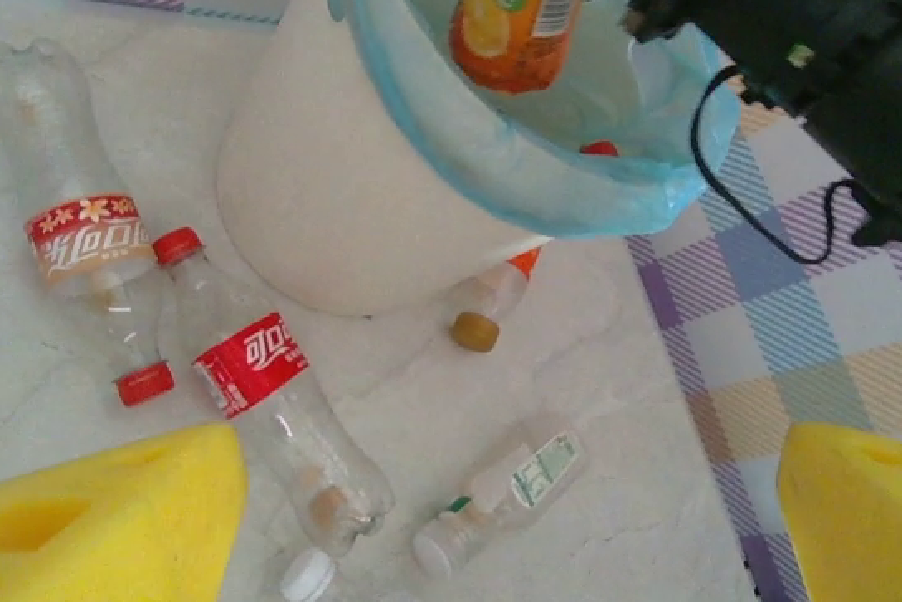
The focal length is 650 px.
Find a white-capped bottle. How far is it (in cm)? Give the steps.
Position in the image: (539, 458)
Edge pixels: (427, 573), (572, 427)
Apparent size = sqrt((572 - 427)^2 + (573 - 427)^2) = 206 px
Real size ≈ 16.3 cm
Depth = focal length * real size / apparent size = 650 * 16.3 / 206 = 51.4 cm
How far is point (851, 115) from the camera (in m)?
0.208
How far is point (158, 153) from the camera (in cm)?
49.5
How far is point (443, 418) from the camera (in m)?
0.555
